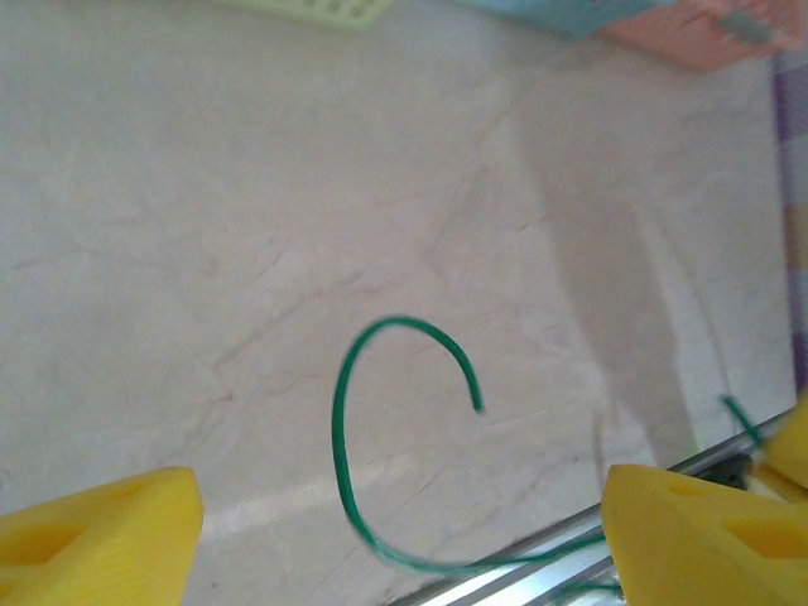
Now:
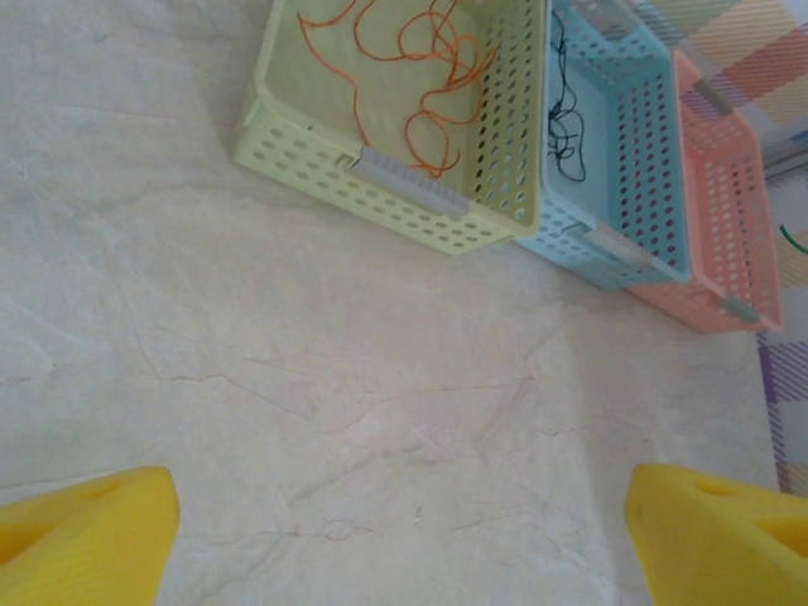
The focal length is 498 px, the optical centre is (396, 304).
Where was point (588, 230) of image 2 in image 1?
out of view
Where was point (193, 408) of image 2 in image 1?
[57, 295]
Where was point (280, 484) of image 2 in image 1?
[196, 352]
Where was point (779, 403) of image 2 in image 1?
[792, 139]
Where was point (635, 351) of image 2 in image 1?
[617, 111]
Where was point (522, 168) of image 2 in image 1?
out of view
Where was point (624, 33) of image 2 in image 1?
out of view
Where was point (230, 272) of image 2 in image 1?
[44, 114]
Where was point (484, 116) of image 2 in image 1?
out of view
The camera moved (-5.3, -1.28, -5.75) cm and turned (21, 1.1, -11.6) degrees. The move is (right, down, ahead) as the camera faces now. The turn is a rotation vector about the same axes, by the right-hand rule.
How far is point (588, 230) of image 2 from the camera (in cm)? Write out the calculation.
Match in image 1: out of view, so can't triangulate
Depth ≈ 39.1 cm
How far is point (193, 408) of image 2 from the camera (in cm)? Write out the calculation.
Match in image 1: (57, 295)
Lens distortion: small
Corrected for the turn = (57, 295) rotated by (-21, -1.1, 11.6) degrees = (20, 409)
Shift in x = 20 − 193 = -173 px
Pixels from centre = 20 − 396 = -376 px
Depth = (focal length × move right − pixels from centre × move ahead) ÷ shift = (498 × (-5.3) − (-376) × (-5.75)) ÷ (-173) = (-2639.4 − 2162) ÷ (-173) = -4801.4 ÷ (-173) = 27.8 cm
